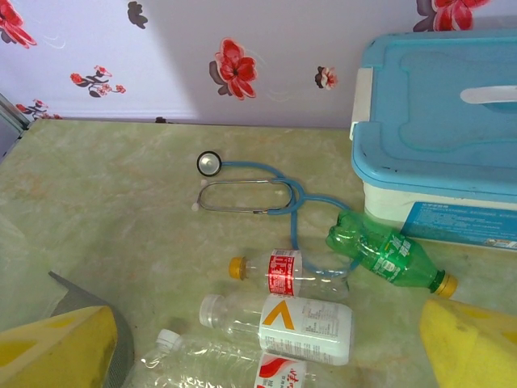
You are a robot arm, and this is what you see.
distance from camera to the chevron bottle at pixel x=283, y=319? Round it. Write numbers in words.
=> thirty-six centimetres
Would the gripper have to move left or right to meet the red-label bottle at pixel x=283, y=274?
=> right
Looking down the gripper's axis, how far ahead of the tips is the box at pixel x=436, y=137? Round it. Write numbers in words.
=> twenty-four centimetres
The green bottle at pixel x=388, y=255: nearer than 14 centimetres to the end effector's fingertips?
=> nope
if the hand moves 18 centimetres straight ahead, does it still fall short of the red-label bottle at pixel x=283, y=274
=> yep
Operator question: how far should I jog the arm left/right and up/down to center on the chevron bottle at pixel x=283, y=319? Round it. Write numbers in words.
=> right by two centimetres and down by twenty-one centimetres
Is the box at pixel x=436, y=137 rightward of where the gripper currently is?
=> yep
